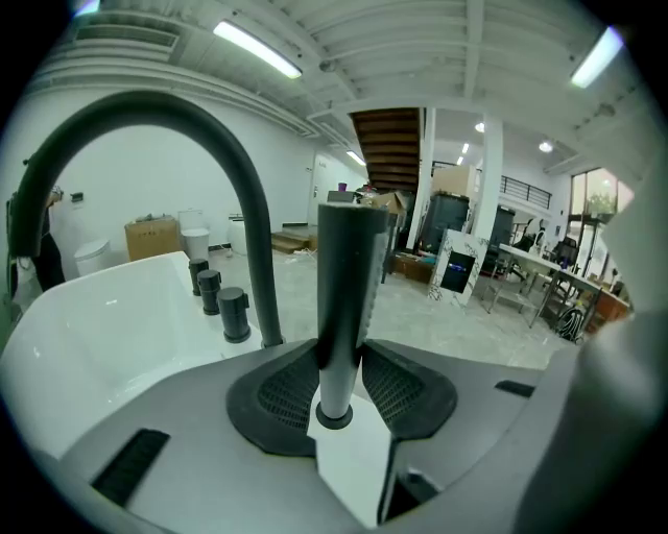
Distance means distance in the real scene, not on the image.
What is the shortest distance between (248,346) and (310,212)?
14.387ft

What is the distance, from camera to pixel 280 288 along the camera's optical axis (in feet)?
4.999

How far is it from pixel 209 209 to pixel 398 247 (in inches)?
126.18

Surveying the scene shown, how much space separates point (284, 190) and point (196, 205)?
188.6cm

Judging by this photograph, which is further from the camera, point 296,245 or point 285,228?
point 285,228

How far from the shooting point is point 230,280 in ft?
5.010

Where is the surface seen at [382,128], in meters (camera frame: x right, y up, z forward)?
(0.859, 2.644, 2.447)

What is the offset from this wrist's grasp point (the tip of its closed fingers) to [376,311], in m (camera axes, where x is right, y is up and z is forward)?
(0.334, -0.372, 1.256)

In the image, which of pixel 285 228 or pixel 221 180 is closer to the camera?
pixel 221 180

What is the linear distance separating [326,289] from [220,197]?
307.4 cm

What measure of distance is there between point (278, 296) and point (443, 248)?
1764mm

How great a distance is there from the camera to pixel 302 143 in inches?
127.03

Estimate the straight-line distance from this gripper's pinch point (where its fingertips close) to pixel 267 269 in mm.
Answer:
93

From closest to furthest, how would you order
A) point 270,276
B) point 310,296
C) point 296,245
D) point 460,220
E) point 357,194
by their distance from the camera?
point 270,276 < point 310,296 < point 460,220 < point 357,194 < point 296,245

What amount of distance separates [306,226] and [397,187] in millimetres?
2685

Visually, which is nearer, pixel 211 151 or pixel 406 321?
pixel 211 151

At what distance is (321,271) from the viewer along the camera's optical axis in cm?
7.4

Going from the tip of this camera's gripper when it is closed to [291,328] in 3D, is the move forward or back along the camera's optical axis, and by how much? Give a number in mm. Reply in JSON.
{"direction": "forward", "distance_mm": 925}

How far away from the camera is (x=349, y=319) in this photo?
0.248ft

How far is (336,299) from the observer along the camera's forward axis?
7.4cm

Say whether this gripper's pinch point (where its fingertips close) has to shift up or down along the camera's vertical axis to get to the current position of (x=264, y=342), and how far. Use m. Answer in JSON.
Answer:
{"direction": "down", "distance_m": 0.046}

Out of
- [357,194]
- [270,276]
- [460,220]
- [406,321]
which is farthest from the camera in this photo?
[357,194]

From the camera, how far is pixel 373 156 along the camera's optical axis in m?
3.176

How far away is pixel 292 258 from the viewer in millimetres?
2440

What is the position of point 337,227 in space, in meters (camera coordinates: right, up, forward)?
(0.000, 0.015, 0.065)

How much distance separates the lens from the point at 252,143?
2255 mm

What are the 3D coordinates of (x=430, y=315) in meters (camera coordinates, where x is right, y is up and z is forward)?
(0.901, -0.503, 1.374)
